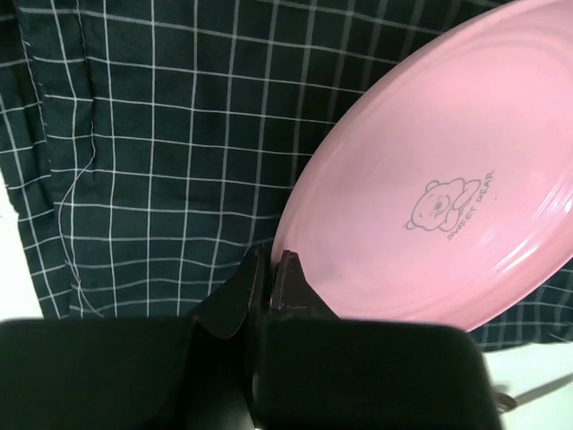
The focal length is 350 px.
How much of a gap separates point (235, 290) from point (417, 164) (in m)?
0.105

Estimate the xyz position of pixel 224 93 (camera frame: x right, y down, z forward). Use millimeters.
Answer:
(-28, -56, 158)

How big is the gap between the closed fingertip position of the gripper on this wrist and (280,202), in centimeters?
4.5

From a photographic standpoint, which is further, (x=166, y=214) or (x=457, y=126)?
(x=166, y=214)

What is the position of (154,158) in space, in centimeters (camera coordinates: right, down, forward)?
(-6.1, -2.8, 16.3)

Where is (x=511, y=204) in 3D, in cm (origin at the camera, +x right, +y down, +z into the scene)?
(12.6, -0.8, 19.5)

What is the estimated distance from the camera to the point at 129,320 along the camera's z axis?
1.32 inches

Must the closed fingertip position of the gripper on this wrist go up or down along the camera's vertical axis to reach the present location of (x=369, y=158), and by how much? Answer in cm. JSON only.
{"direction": "up", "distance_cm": 4.1}

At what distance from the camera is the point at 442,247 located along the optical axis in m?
0.202

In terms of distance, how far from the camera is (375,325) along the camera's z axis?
0.108ft

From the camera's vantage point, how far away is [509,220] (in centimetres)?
20.3

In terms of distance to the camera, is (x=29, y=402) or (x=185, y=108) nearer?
(x=29, y=402)

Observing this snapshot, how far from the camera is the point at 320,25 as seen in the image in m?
0.153

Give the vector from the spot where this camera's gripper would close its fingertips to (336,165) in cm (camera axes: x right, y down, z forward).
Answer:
(2.6, -3.7, -1.1)

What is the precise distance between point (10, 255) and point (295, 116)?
159 millimetres

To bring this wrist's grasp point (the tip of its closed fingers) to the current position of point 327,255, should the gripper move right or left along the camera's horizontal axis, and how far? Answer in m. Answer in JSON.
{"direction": "right", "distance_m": 0.026}

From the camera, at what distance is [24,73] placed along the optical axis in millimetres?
136

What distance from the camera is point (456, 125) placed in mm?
151

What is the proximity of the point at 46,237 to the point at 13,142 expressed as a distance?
1.90 inches

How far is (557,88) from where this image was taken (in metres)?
0.151

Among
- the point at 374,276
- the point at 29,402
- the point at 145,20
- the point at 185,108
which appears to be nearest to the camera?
the point at 29,402

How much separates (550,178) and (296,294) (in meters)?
0.173

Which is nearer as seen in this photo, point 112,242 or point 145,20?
point 145,20

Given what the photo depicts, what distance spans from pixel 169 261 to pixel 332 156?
0.109 metres

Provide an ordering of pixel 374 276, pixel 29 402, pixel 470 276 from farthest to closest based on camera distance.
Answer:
1. pixel 470 276
2. pixel 374 276
3. pixel 29 402

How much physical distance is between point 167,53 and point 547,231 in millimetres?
227

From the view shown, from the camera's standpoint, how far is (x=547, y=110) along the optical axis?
0.159m
